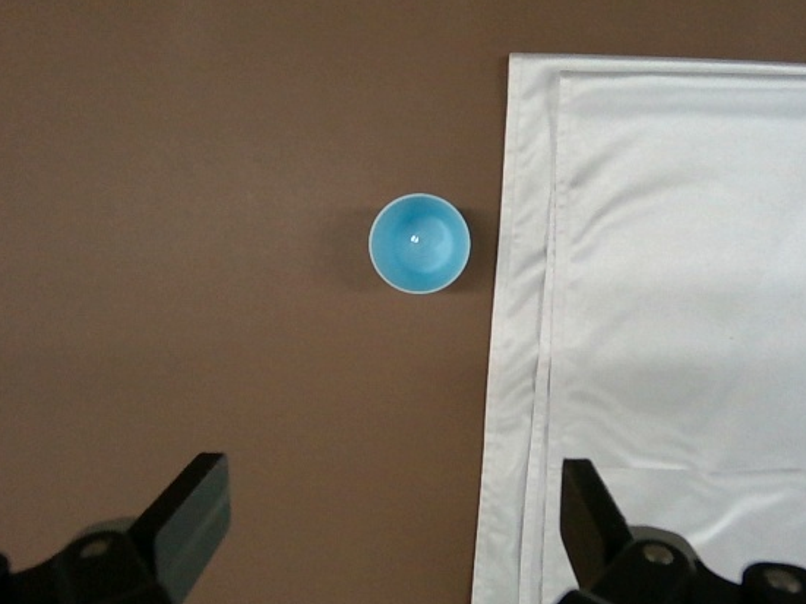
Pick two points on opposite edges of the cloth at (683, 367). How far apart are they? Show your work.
Real span ~ 42.7 cm
Endpoints: (683, 62), (683, 534)
Span in the image = 534 - 62 = 472 px
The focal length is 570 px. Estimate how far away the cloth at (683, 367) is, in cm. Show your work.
Depth = focal length * real span / span in the image = 570 * 42.7 / 472 = 51.6 cm
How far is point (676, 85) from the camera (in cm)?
50.0
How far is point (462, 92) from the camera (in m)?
0.51
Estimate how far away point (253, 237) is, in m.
0.52
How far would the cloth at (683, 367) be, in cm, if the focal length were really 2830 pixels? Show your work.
Depth = focal length * real span / span in the image = 2830 * 42.7 / 472 = 256.0 cm
